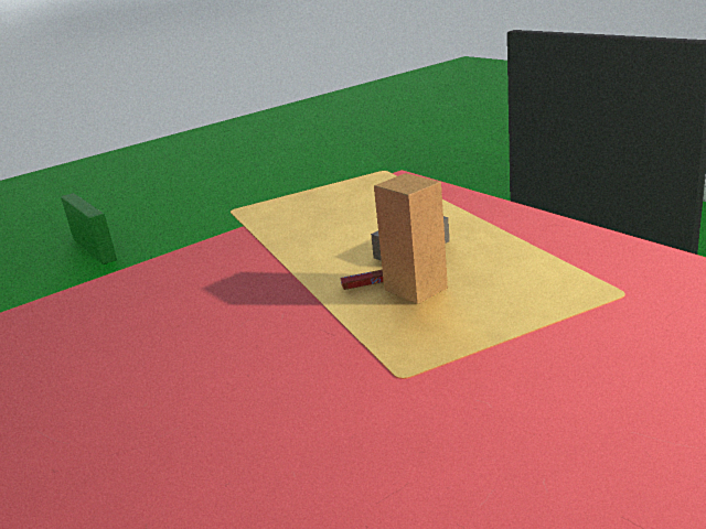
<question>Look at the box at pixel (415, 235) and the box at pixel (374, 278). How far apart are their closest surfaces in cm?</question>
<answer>1.1</answer>
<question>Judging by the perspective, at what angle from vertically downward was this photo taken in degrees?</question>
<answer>65</answer>
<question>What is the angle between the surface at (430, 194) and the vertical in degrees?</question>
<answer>0</answer>
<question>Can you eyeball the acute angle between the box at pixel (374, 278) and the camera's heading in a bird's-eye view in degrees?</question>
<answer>81</answer>
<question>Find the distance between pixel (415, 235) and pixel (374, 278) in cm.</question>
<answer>10.1</answer>
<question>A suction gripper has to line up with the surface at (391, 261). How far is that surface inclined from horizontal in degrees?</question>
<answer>90</answer>
